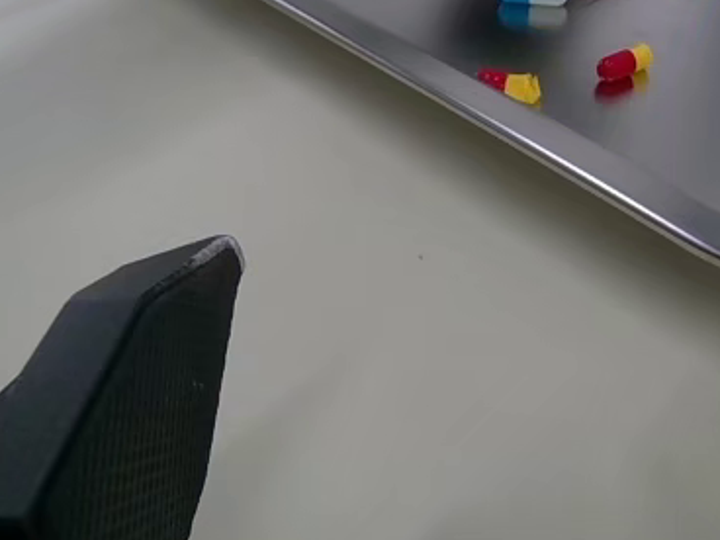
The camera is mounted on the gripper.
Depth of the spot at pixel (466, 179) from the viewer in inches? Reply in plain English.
7.8 in.
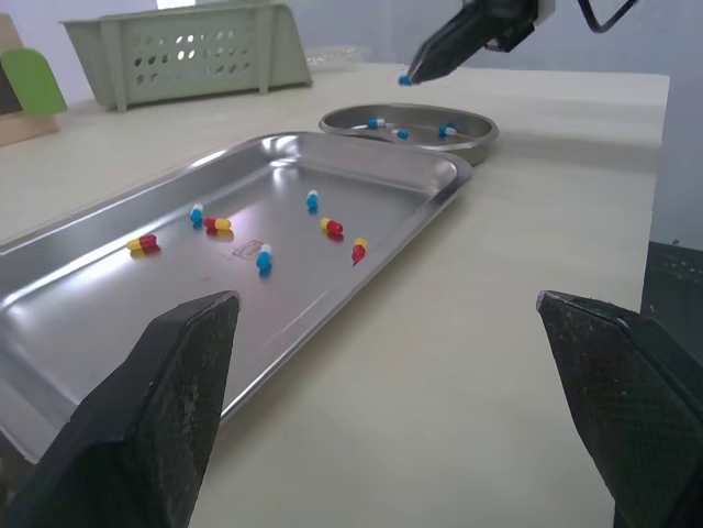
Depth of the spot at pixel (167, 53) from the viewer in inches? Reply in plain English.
24.3 in.
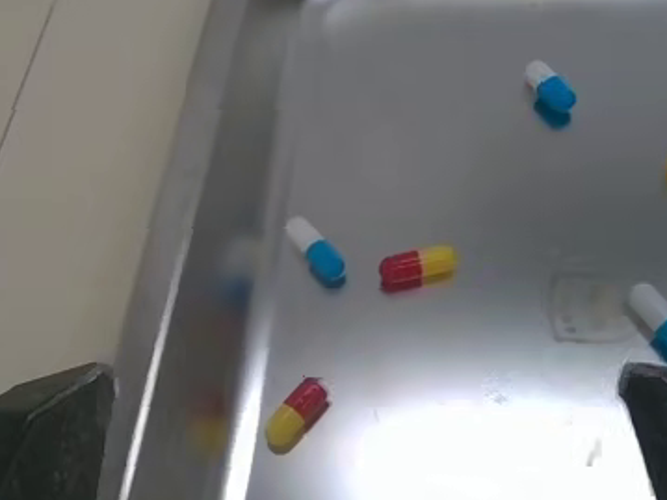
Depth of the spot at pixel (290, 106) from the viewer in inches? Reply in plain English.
9.7 in.
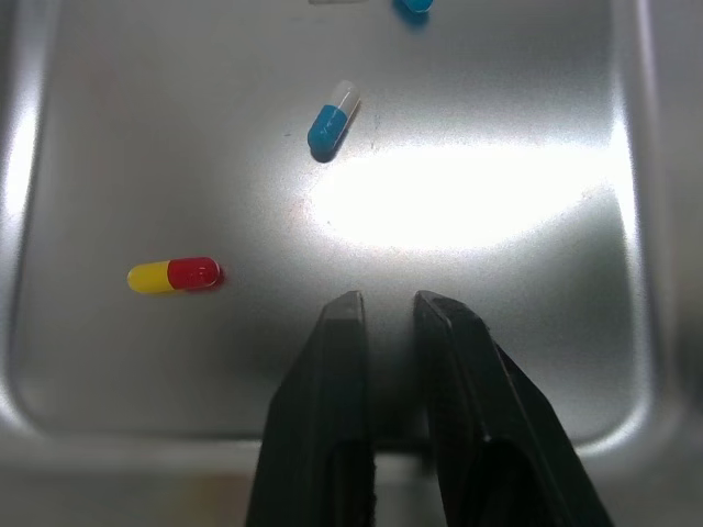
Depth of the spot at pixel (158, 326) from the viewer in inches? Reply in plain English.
4.1 in.
